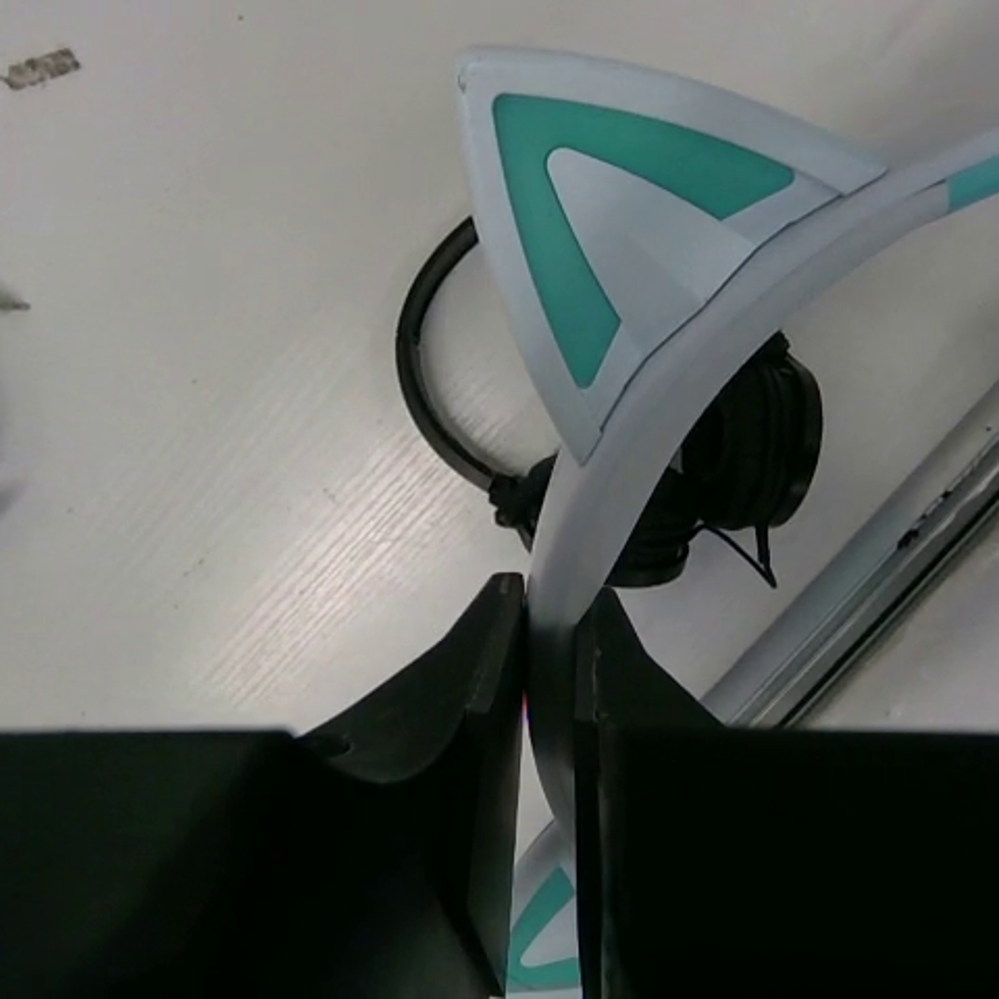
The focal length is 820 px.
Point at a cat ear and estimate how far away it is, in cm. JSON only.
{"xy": [631, 186], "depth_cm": 10.0}
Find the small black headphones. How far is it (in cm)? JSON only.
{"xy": [746, 463], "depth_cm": 30.0}
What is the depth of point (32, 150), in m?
0.332
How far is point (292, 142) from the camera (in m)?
0.337
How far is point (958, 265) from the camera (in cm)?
35.7
